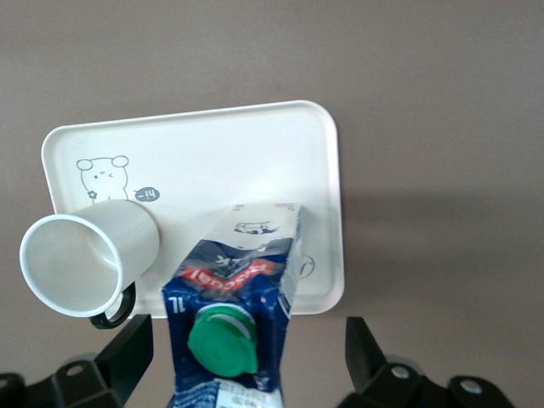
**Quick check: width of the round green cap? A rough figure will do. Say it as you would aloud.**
three centimetres

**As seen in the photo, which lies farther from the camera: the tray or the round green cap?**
the tray

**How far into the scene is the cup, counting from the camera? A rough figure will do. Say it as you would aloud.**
thirty-five centimetres

